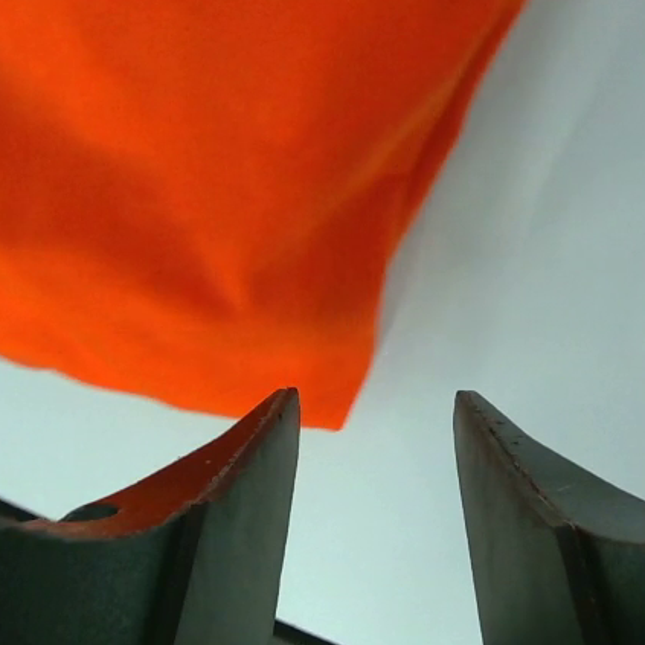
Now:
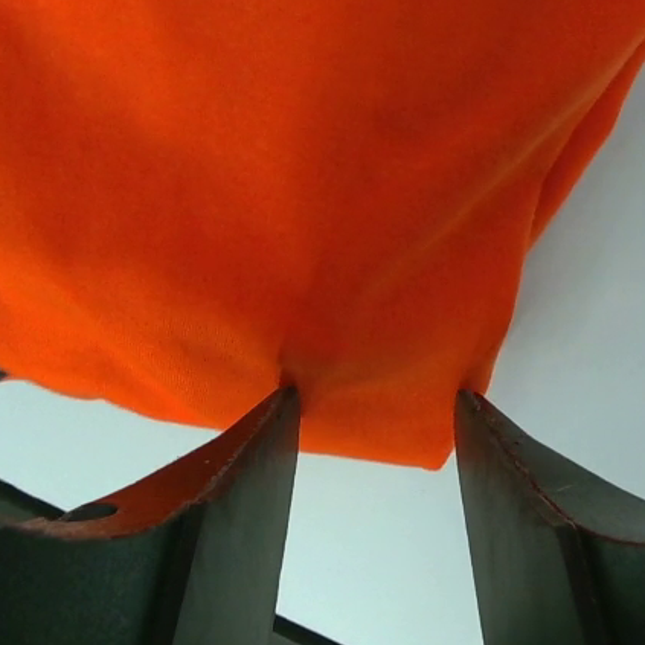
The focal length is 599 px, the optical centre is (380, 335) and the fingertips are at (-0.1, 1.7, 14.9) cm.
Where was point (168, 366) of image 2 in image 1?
[101, 338]
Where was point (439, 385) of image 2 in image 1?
[330, 351]
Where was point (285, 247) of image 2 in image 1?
[193, 234]
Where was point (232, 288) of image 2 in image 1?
[151, 269]
